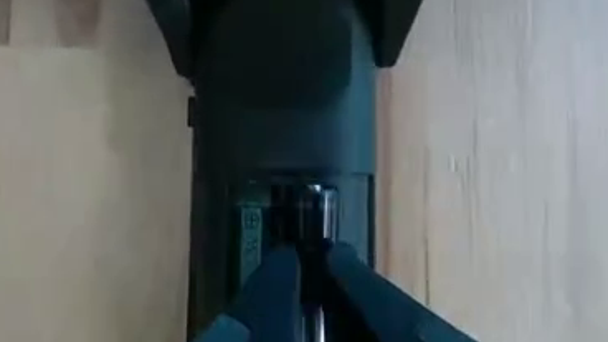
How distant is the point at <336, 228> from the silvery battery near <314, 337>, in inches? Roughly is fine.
1 inch.
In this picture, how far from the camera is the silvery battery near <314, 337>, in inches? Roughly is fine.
4 inches.
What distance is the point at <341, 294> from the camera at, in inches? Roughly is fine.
3 inches.
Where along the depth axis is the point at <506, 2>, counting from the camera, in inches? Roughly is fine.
5 inches.
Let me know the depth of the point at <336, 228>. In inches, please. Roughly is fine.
4 inches.
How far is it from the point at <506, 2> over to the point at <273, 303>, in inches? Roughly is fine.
4 inches.
